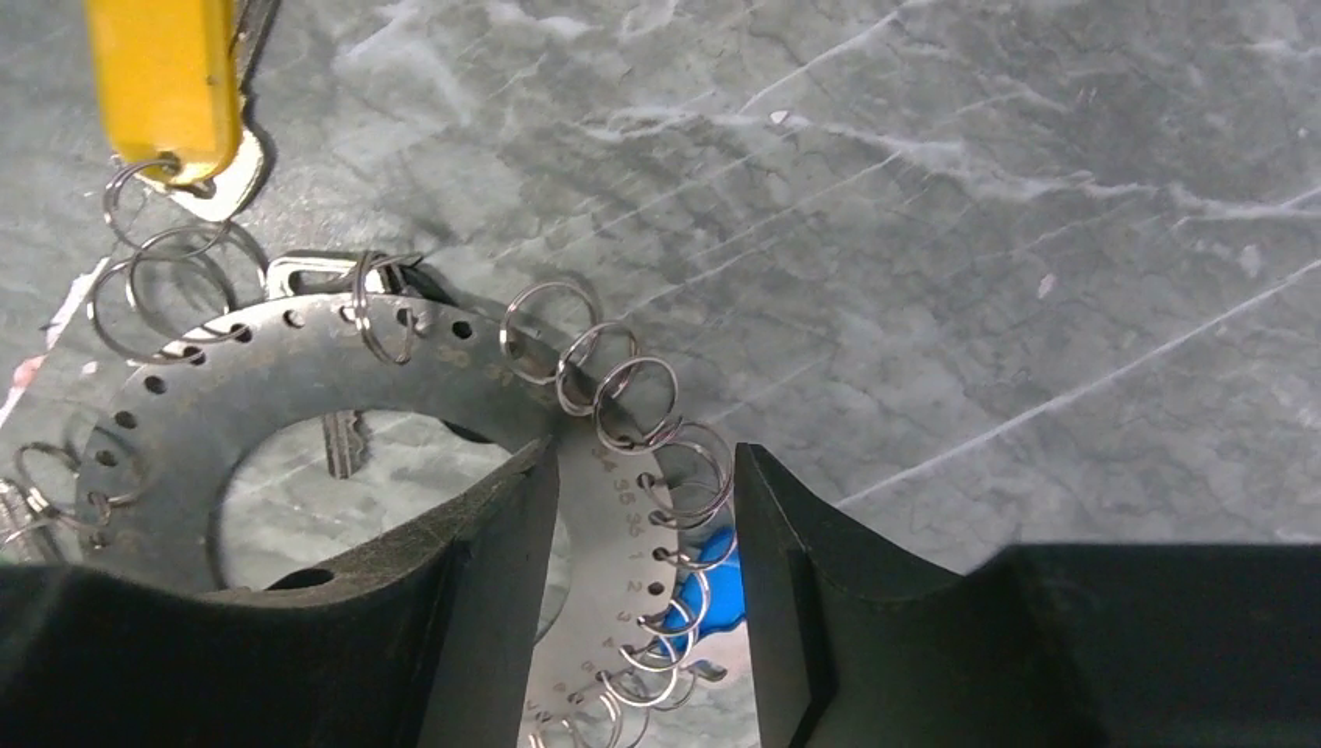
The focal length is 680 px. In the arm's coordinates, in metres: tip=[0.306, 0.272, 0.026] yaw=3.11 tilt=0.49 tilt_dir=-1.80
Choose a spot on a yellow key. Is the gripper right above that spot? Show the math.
Yellow key: at (162, 42)
Spot straight below the gripper: (643, 430)
Offset right in the picture ≈ -0.083 m
Offset up in the picture ≈ 0.082 m
Picture right, in the arm's axes = (cos(yaw), sin(yaw)) = (cos(3.11), sin(3.11)) = (-1.000, 0.032)
Picture up, in the arm's axes = (-sin(yaw), cos(yaw)) = (-0.032, -1.000)
Move = offset right × picture right + offset up × picture up = -0.083 × (-1.000, 0.032) + 0.082 × (-0.032, -1.000) = (0.080, -0.085) m
New position = tip + move = (0.306, 0.272) + (0.080, -0.085) = (0.386, 0.187) m
Length of the move = √(0.080² + (-0.085)²) = 0.117 m
Lined up (within 0.02 m)? 0.117 ≥ 0.02, so no
